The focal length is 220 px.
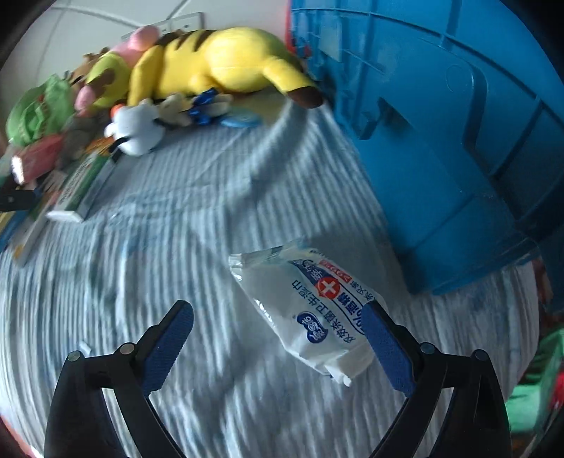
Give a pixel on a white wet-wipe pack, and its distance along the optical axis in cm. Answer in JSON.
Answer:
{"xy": [310, 302], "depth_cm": 11.1}

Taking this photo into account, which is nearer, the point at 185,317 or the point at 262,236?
the point at 185,317

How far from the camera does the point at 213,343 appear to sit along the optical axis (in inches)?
5.18

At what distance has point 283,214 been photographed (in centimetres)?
18.3

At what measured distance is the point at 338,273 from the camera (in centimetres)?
12.2

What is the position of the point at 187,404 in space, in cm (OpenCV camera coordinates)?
(-6.2, 11.2, 10.8)

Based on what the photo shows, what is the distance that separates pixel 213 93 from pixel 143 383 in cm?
29.1

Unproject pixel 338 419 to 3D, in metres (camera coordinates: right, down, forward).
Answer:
(0.041, 0.122, 0.107)

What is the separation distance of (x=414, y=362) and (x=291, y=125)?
269 mm

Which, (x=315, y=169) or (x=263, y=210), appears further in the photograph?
(x=315, y=169)

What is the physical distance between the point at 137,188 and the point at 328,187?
201 mm

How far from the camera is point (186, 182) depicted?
0.653ft

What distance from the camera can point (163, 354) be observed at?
71mm

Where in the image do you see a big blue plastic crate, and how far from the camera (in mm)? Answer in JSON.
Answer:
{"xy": [440, 140], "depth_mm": 58}

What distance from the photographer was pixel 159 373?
6.5 cm

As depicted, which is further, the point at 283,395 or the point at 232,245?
the point at 232,245

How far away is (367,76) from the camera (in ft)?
0.303

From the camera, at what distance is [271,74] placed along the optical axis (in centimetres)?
22.9

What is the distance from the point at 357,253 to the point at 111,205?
252 millimetres
